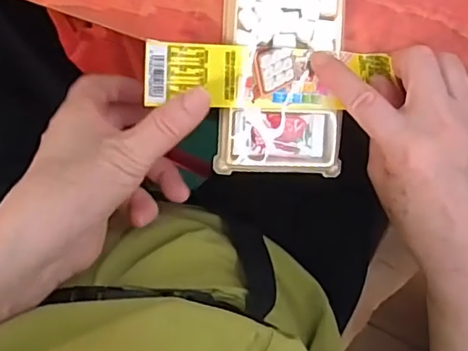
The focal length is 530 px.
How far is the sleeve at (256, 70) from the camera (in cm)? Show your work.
Endpoints: (144, 73), (397, 79)
True span ≈ 15.7 cm
Span in pixels = sqrt((397 - 144)^2 + (79 - 73)^2) = 253 px
Depth = focal length * true span / span in pixels = 530 * 15.7 / 253 = 32.9 cm
